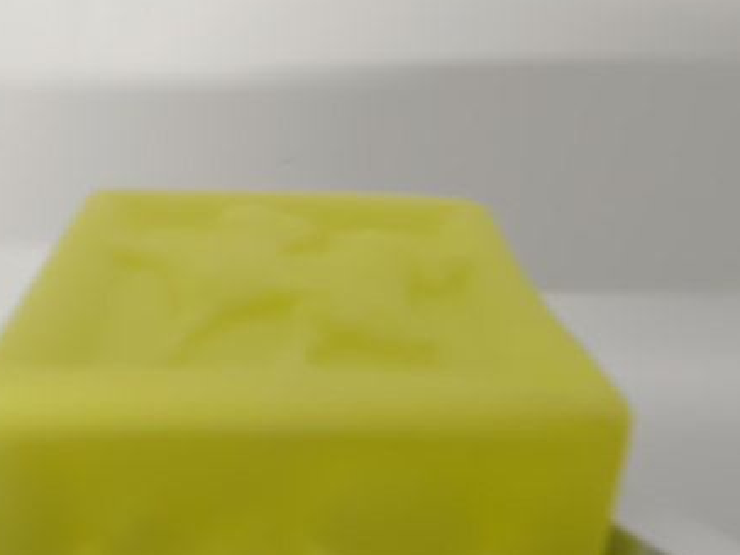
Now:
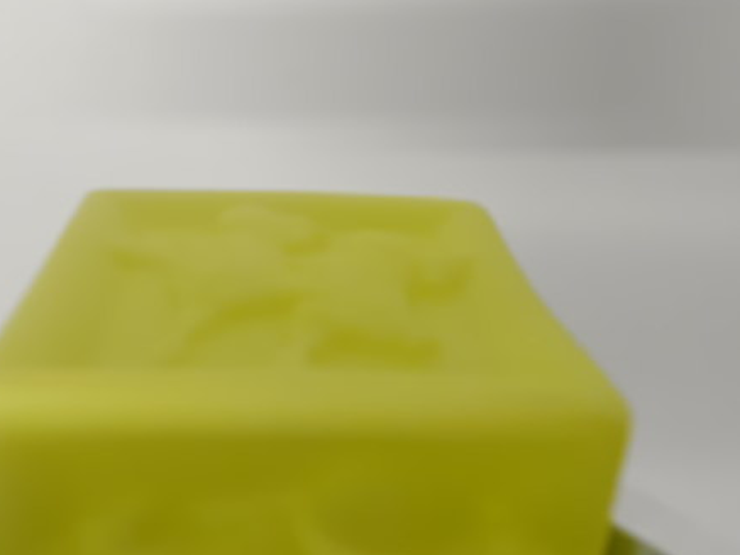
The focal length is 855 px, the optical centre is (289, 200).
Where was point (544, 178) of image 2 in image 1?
[699, 324]
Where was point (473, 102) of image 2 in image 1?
[586, 204]
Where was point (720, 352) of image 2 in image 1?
out of view
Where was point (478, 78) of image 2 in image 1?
[596, 166]
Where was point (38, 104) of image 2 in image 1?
out of view
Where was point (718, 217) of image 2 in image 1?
out of view
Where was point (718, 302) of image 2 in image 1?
out of view
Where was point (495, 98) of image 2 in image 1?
[623, 198]
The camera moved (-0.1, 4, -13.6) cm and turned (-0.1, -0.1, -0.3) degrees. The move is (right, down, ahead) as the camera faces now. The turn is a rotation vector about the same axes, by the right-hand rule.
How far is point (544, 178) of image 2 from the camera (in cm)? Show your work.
Same point in image 1: (699, 324)
Lens distortion: small
Corrected for the turn = (699, 324) rotated by (0.1, 0.1, 0.3) degrees = (700, 325)
Parallax in x = 700 - 544 = 156 px
Pixels from centre = 700 - 289 = 411 px
Depth = (focal length × move right - pixels from centre × move ahead) / parallax = (855 × (-0.1) - 411 × (-13.6)) / 156 = (-85.5 - (-5589.6)) / 156 = 5504.1 / 156 = 35.3 cm
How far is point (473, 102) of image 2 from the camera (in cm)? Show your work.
Same point in image 1: (586, 204)
Lens distortion: small
Corrected for the turn = (586, 204) rotated by (0.1, 0.1, 0.3) degrees = (588, 204)
Parallax in x = 588 - 473 = 115 px
Pixels from centre = 588 - 289 = 299 px
Depth = (focal length × move right - pixels from centre × move ahead) / parallax = (855 × (-0.1) - 299 × (-13.6)) / 115 = (-85.5 - (-4066.4)) / 115 = 3980.9 / 115 = 34.6 cm
